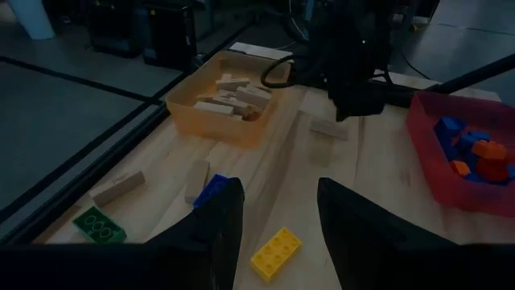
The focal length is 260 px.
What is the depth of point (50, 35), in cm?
275.8
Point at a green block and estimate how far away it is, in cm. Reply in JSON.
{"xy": [93, 224], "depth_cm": 33.6}
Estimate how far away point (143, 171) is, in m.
0.43
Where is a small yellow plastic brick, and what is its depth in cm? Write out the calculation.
Location: (270, 258)
Endpoints: (257, 273), (295, 235)
Span in pixels = √((295 − 257)² + (273 − 235)²) = 54 px
Real span ≈ 6.7 cm
Distance from the camera = focal length × real span / span in pixels = 260 × 6.7 / 54 = 32.3 cm
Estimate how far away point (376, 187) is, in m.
0.43
